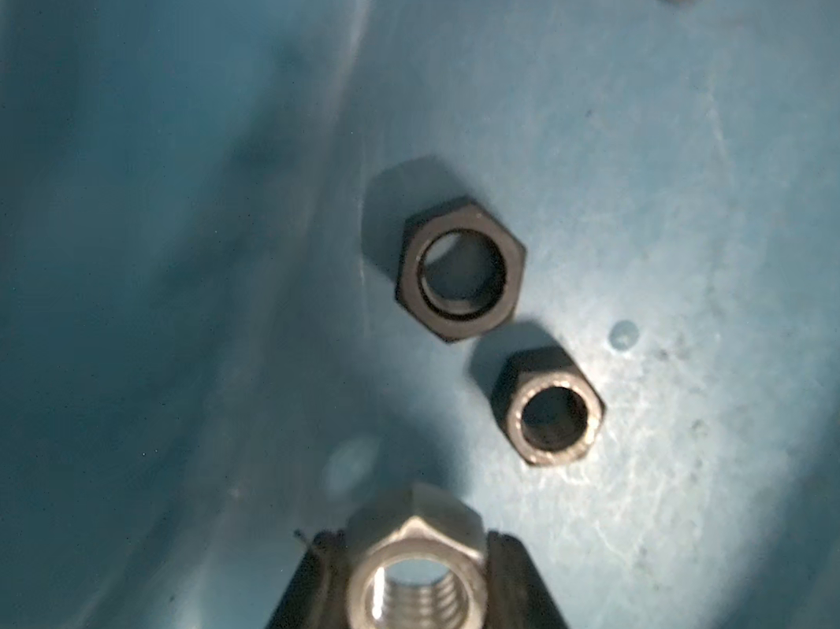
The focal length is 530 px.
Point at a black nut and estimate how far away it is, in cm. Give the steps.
Pixel: (455, 315)
Edges: (406, 226), (510, 317)
Apparent size = √((510 − 406)² + (317 − 226)²) = 138 px
Physical size ≈ 2.3 cm
Distance from the camera = focal length × physical size ÷ apparent size = 530 × 2.3 ÷ 138 = 8.8 cm
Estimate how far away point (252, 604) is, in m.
0.11
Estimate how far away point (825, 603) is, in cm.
11.5
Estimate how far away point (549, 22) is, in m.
0.09
